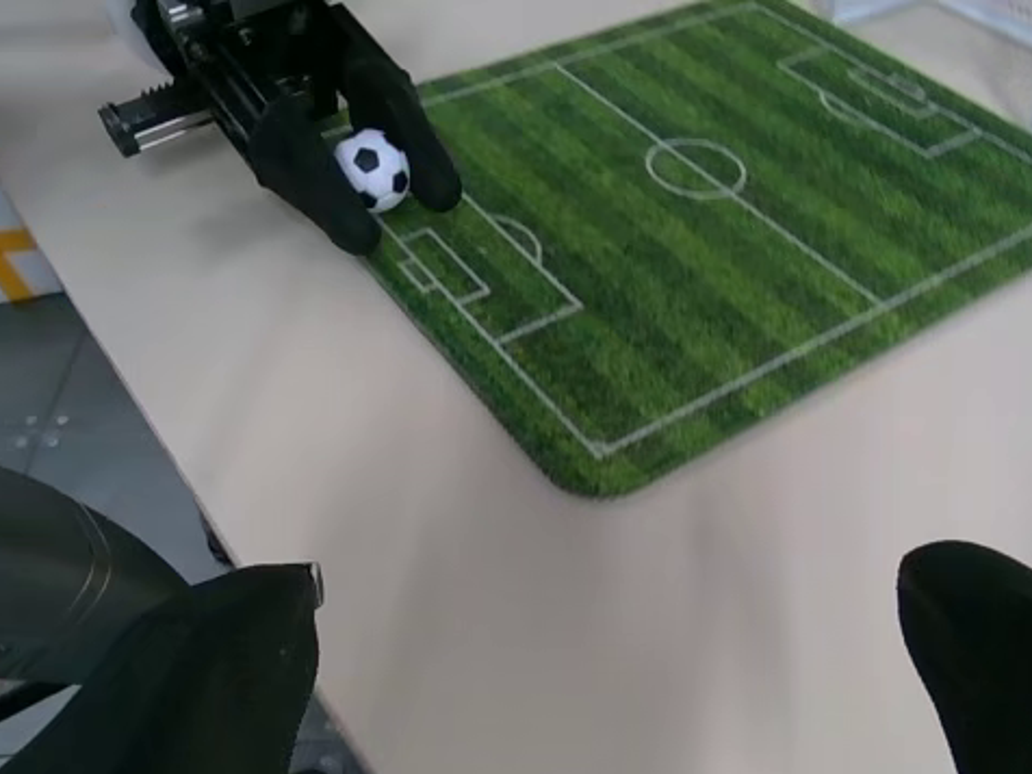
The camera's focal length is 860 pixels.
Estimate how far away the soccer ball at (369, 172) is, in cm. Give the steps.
Real span: about 1.7 cm
Edge pixels: (351, 185), (399, 152)
Span in pixels = sqrt((399 - 351)^2 + (185 - 152)^2) = 58 px
Distance = focal length * real span / span in pixels = 860 * 1.7 / 58 = 25.2 cm
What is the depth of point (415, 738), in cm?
17.6
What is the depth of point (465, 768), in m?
0.17
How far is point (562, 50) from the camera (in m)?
0.35
